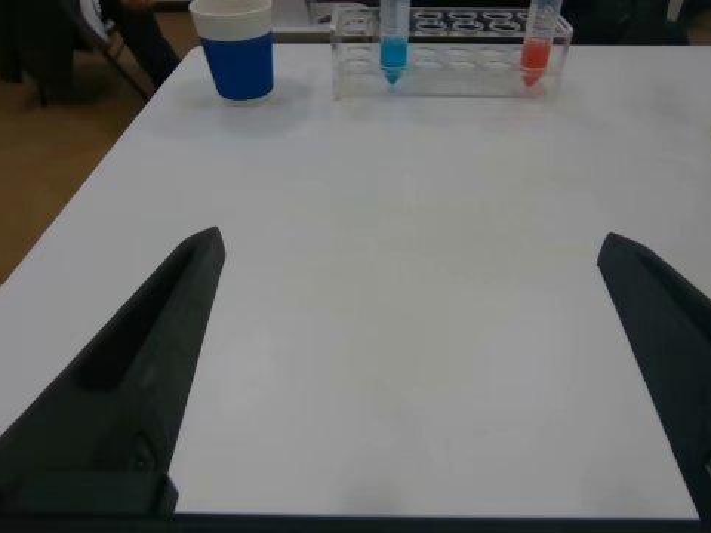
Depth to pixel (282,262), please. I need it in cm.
Roughly 32.5 cm.

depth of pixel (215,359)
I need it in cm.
Roughly 27.0 cm.

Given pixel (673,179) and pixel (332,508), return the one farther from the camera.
Pixel (673,179).

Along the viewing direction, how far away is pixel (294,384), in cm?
Roughly 25.8 cm.

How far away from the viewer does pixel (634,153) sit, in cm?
Roughly 42.1 cm.

